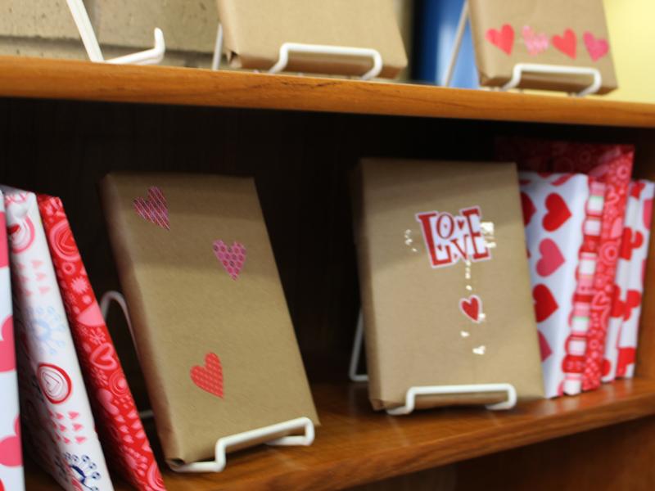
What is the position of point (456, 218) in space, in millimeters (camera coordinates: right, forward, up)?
(158, 1026, 33)

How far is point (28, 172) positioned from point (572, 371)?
0.74 metres

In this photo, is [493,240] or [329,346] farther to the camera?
[329,346]

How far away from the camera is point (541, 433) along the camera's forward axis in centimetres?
102

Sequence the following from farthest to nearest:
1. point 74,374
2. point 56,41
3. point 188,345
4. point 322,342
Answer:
point 322,342 → point 56,41 → point 188,345 → point 74,374

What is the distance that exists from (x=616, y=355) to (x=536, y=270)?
0.18m

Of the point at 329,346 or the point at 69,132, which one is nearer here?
the point at 69,132

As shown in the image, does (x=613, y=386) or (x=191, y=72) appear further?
(x=613, y=386)

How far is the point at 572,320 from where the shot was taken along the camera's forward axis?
3.64 ft

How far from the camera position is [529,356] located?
3.41 ft

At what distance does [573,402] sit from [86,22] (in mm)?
754

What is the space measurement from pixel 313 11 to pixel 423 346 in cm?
40

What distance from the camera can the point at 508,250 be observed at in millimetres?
1049

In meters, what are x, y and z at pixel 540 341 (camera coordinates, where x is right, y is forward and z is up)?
(0.29, 1.13, -0.13)

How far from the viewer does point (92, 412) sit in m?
0.77

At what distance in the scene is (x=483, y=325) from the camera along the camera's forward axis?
1022mm

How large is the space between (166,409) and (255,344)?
12 cm

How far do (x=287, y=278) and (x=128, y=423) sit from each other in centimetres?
54

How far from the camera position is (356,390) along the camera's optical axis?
112 centimetres

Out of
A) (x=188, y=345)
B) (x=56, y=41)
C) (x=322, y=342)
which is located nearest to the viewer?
(x=188, y=345)

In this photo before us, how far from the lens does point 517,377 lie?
1.03m

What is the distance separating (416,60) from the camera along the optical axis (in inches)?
49.2

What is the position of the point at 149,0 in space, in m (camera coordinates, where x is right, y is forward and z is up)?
(-0.23, 1.06, 0.31)
